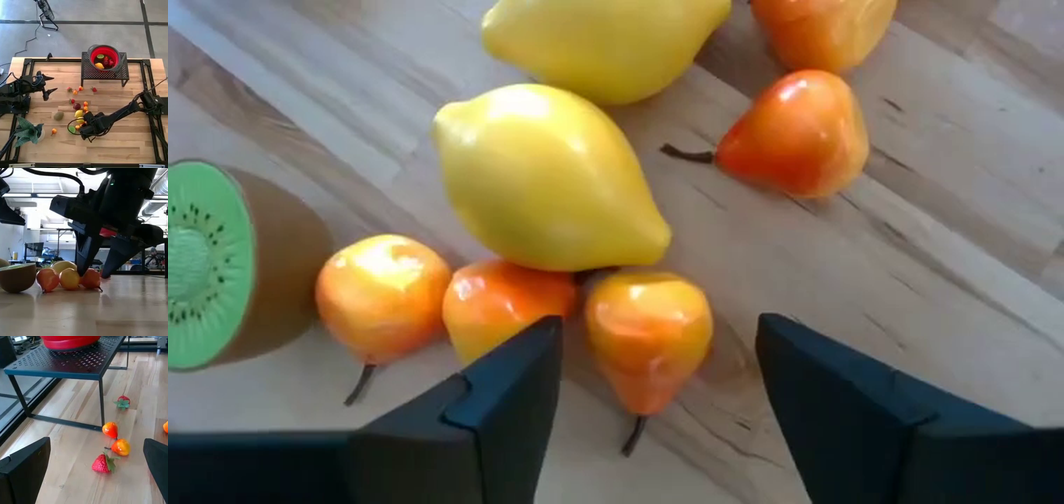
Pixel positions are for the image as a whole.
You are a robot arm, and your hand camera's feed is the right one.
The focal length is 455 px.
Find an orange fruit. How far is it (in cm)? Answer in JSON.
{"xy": [647, 333], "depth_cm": 10.3}
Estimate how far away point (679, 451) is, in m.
0.12
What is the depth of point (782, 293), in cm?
12.6
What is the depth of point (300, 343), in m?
0.14
